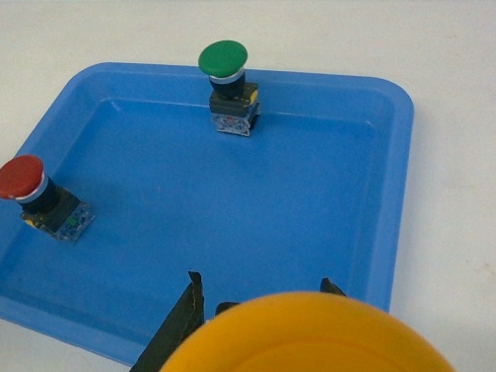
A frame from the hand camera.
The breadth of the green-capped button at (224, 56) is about 36 millimetres.
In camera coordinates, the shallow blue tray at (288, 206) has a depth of 302 millimetres.
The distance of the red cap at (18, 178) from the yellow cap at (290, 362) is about 267 millimetres.
